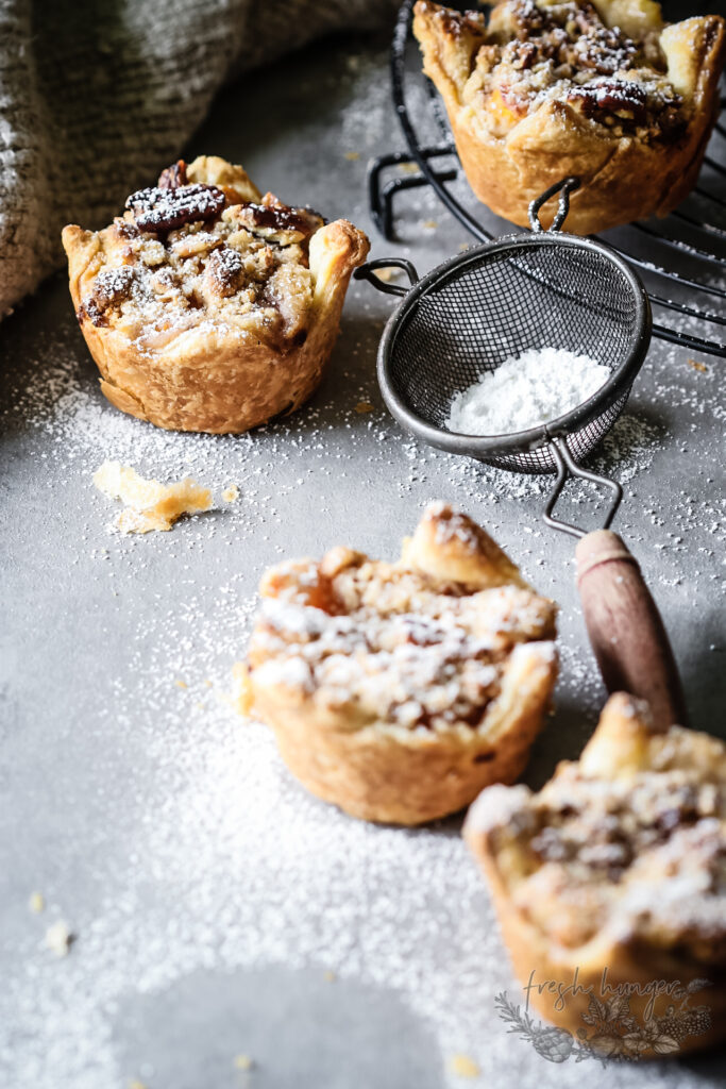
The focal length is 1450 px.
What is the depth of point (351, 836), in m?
0.345
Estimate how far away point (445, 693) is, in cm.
32.7
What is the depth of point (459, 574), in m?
0.348
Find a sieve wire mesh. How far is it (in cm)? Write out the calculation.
Pixel: (511, 327)
Endpoints: (388, 366), (636, 305)
Size in pixels = √((636 − 388)² + (366 − 305)²) = 255 px
True size ≈ 7.5 cm
Depth = focal length × true size / size in pixels = 1450 × 7.5 / 255 = 42.6 cm
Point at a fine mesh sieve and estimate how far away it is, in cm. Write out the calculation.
Pixel: (499, 330)
Endpoints: (482, 247), (669, 722)
Size in pixels = √((669 − 482)² + (722 − 247)²) = 510 px
True size ≈ 14.6 cm
Depth = focal length × true size / size in pixels = 1450 × 14.6 / 510 = 41.5 cm
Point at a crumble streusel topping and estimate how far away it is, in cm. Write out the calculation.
Pixel: (393, 640)
Endpoints: (256, 630), (552, 653)
Size in pixels = √((552 − 256)² + (653 − 630)²) = 297 px
True size ≈ 6.9 cm
Depth = focal length × true size / size in pixels = 1450 × 6.9 / 297 = 33.7 cm
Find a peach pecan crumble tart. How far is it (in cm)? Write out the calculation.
Pixel: (403, 671)
Endpoints: (243, 713), (553, 623)
Size in pixels = √((553 − 243)² + (713 − 623)²) = 323 px
True size ≈ 7.4 cm
Depth = focal length × true size / size in pixels = 1450 × 7.4 / 323 = 33.2 cm
